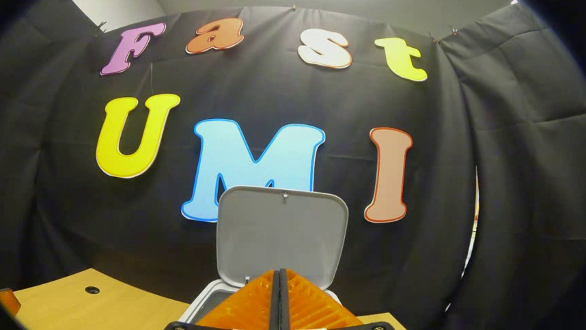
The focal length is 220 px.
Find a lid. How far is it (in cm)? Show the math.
Position in the image: (281, 225)
Edges: (216, 234), (343, 241)
Size in the image = √((343 - 216)² + (241 - 234)²) = 127 px
Actual size ≈ 19.1 cm
Distance from the camera = focal length × actual size / size in the image = 220 × 19.1 / 127 = 33.1 cm
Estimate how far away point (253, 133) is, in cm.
53.9
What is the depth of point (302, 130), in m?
0.537
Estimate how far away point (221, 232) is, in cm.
30.8
